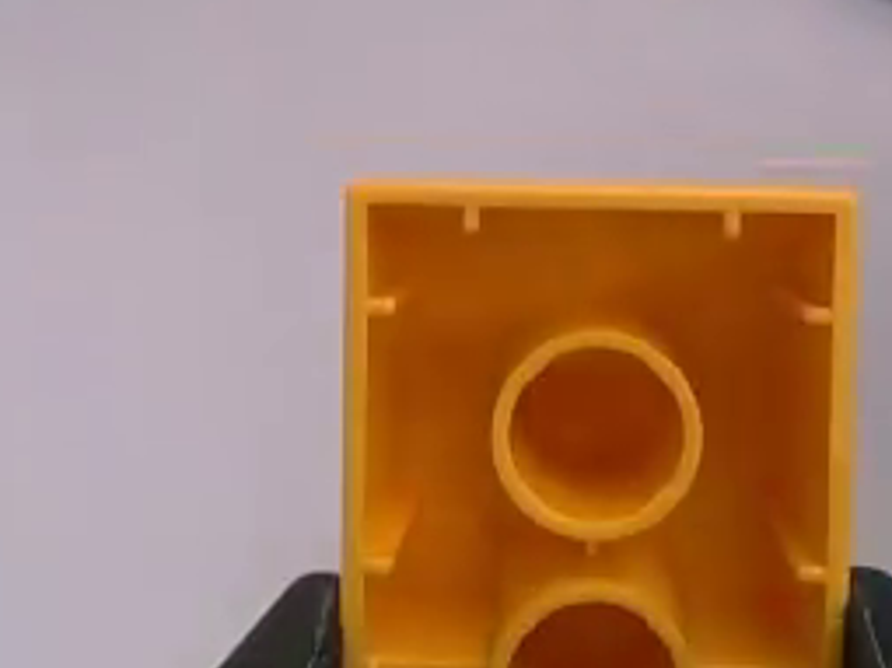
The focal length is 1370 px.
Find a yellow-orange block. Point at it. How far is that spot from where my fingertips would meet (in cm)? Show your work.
Where the fingertips would meet: pixel (572, 652), depth ≈ 9.5 cm
Yellow-orange block: pixel (599, 407), depth ≈ 8.8 cm
Ahead = object depth − fingertip depth = 8.8 − 9.5 = -0.7 cm
Right of the fingertips ≈ 0.2 cm
Down from the fingertips ≈ -1.8 cm
Total distance = √(ahead² + right² + down²) = √((-0.7)² + 0.2² + (-1.8)²) = 1.9 cm
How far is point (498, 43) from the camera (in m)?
0.531
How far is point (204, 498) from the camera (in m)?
0.359
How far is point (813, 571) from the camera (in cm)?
8.1
